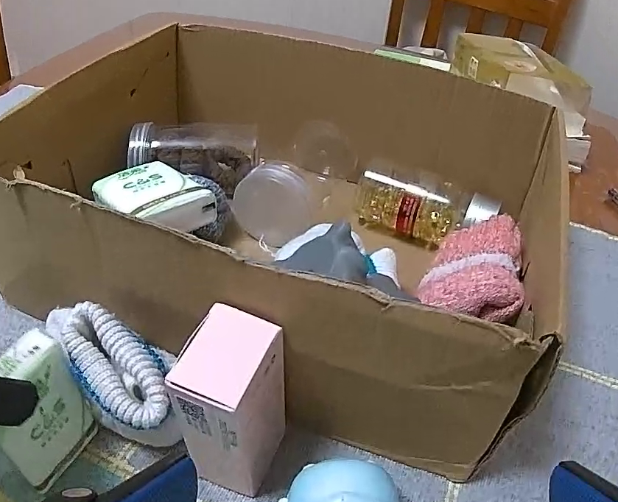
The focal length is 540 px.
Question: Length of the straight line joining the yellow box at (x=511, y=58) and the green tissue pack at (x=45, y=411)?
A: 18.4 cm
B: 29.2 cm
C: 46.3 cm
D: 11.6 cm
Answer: C: 46.3 cm

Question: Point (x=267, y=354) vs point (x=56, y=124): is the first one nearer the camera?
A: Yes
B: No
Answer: A: Yes

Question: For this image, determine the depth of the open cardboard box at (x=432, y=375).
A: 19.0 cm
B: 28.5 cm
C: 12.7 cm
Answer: A: 19.0 cm

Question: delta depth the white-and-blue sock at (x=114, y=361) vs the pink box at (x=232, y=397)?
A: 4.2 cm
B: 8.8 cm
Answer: A: 4.2 cm

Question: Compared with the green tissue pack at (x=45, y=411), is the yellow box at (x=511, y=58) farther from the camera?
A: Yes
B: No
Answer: A: Yes

